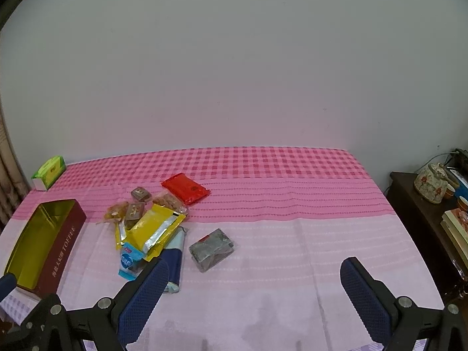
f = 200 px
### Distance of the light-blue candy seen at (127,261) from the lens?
Approx. 25.4 cm.

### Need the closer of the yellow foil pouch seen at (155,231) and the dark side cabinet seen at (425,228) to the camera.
The yellow foil pouch.

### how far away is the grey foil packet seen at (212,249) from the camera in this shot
Approx. 28.5 cm.

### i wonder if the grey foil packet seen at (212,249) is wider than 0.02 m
Yes.

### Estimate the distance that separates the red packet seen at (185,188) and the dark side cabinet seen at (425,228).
Approx. 68.7 cm.

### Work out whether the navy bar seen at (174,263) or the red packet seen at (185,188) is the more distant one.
The red packet.

